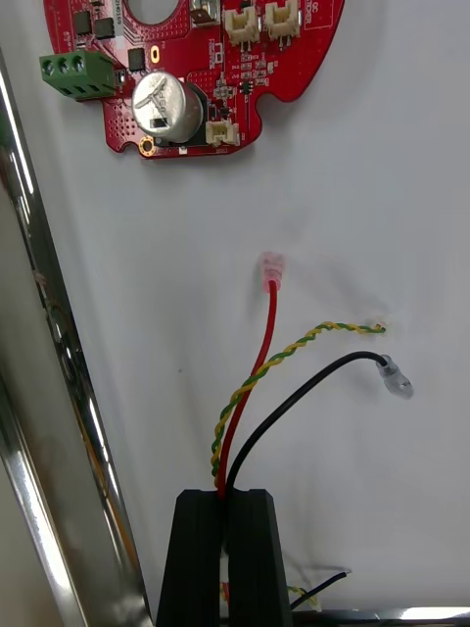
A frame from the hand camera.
how far between the spot at column 345, row 325 and the spot at column 361, row 24
Use cm. approximately 9.2 centimetres
What's the distance to the spot at column 102, row 17 from the camera position (cm)? approximately 11.5 centimetres
At which pixel can you see the round red circuit board, and how far away, in cm? column 186, row 69, 11.1 centimetres
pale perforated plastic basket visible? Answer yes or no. no
